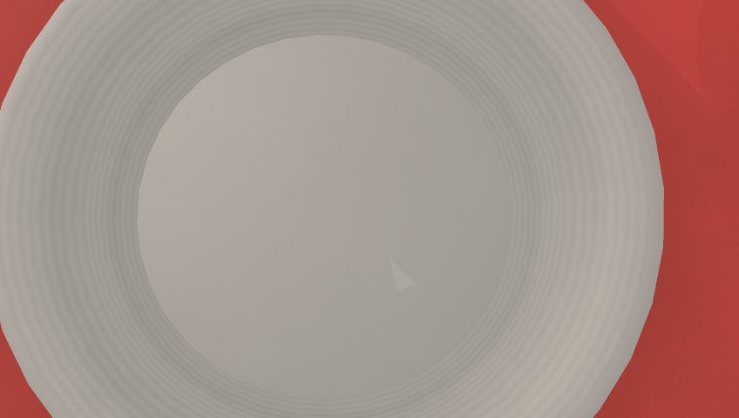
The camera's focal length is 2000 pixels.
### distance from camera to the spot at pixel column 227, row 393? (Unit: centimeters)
Somewhere near 46.7 centimetres.

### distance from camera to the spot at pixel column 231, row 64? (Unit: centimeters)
Somewhere near 48.7 centimetres.

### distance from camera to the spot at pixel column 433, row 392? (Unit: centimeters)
Somewhere near 46.6 centimetres.

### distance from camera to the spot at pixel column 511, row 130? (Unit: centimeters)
Somewhere near 48.1 centimetres.

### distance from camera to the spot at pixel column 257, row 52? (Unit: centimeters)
Somewhere near 48.8 centimetres.

